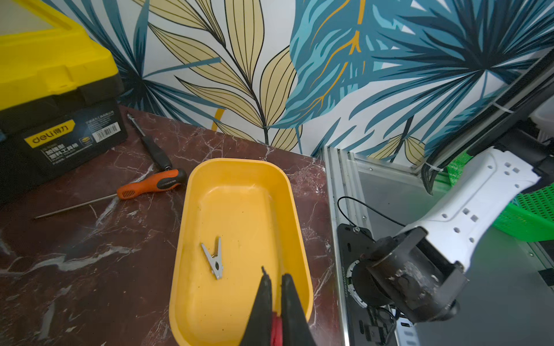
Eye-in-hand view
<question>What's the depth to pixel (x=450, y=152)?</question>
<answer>approximately 481 mm</answer>
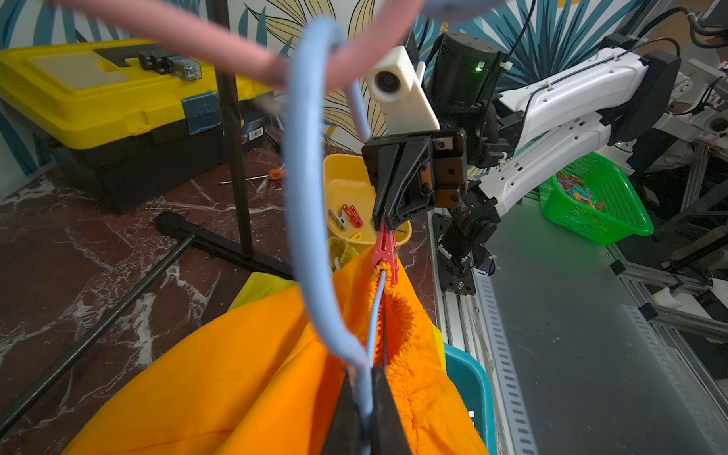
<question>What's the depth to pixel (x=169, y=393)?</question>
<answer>approximately 188 mm</answer>
